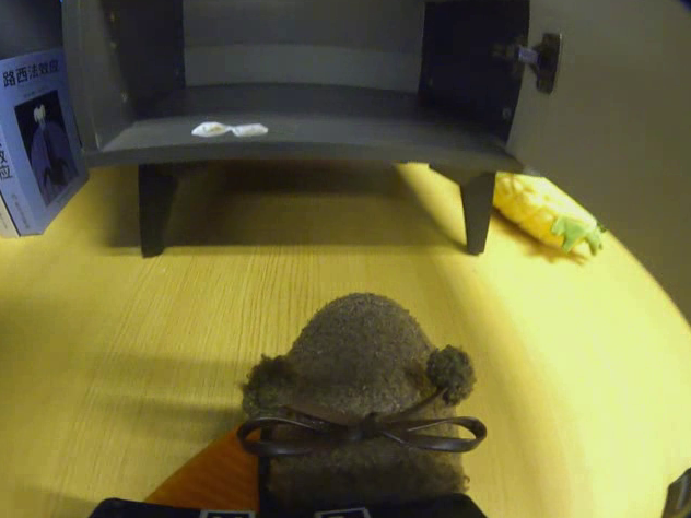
1. What's the camera's distance to the yellow plush toy at pixel x=547, y=211?
15.6cm
2. What's the camera's distance to the point at x=184, y=442?
7.5cm
3. What's the camera's distance to the point at x=304, y=195?
17.8cm
4. What's the camera's distance to the point at x=356, y=202?
17.9cm
